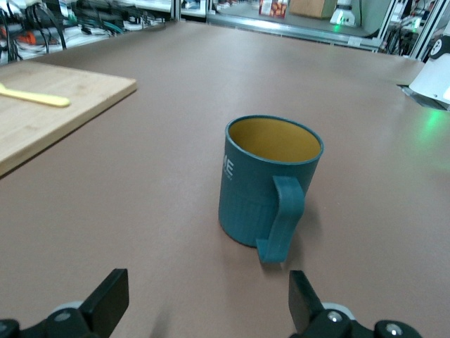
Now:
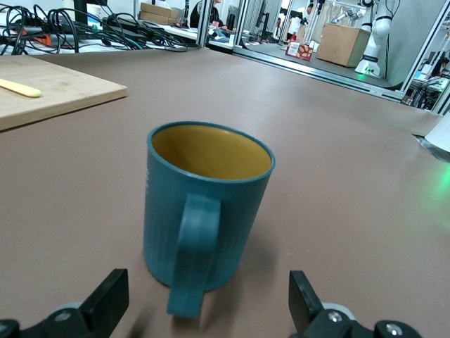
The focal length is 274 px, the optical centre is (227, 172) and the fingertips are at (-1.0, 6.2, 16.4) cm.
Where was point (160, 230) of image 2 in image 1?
[247, 206]
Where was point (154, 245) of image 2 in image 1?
[239, 217]
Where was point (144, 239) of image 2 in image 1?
[222, 214]
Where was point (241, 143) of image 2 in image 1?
[294, 130]
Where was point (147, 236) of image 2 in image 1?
[230, 213]
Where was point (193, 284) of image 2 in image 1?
[285, 237]
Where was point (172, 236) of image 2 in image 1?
[257, 208]
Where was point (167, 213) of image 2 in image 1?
[253, 191]
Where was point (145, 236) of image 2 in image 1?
[228, 213]
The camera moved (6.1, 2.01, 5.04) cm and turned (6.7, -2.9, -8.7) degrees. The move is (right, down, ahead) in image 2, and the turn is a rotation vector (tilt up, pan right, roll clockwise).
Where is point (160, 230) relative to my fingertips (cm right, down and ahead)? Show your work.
Match in image 1: (247, 206)
Lens distortion: small
Without the rotation = (247, 206) rotated by (-6.7, 2.9, 8.7) degrees = (254, 243)
Parallax in x = 254 − 160 = 94 px
Pixels from centre = 254 − 227 = 27 px
Depth = (focal length × move right − pixels from centre × move ahead) ÷ parallax = (274 × 6.1 − 27 × 5.04) ÷ 94 = (1671.4 − 136.08) ÷ 94 = 1535.32 ÷ 94 = 16.3 cm
Right of the camera = (x − centre x) × depth ÷ focal length = (160 − 227) × 16.3 ÷ 274 = -4.0 cm
Down from the camera = (y − centre y) × depth ÷ focal length = (230 − 172) × 16.3 ÷ 274 = 3.5 cm
From the fingertips = (right, down, depth) − fingertips = (-4.0, 3.5, 16.3) − (-1.0, 6.2, 16.4) = (-3.0, -2.7, -0.1) cm
Between the fingers? no
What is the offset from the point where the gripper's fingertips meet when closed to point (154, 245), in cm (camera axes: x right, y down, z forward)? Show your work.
Match in image 1: (239, 217)
Lens distortion: small
Without the rotation = (239, 217) rotated by (-6.7, 2.9, 8.7) degrees = (244, 253)
Parallax in x = 244 − 154 = 90 px
Pixels from centre = 244 − 227 = 17 px
Depth = (focal length × move right − pixels from centre × move ahead) ÷ parallax = (274 × 6.1 − 17 × 5.04) ÷ 90 = (1671.4 − 85.68) ÷ 90 = 1585.72 ÷ 90 = 17.6 cm
Right of the camera = (x − centre x) × depth ÷ focal length = (154 − 227) × 17.6 ÷ 274 = -4.7 cm
Down from the camera = (y − centre y) × depth ÷ focal length = (245 − 172) × 17.6 ÷ 274 = 4.7 cm
From the fingertips = (right, down, depth) − fingertips = (-4.7, 4.7, 17.6) − (-1.0, 6.2, 16.4) = (-3.7, -1.5, 1.2) cm
Between the fingers? maybe
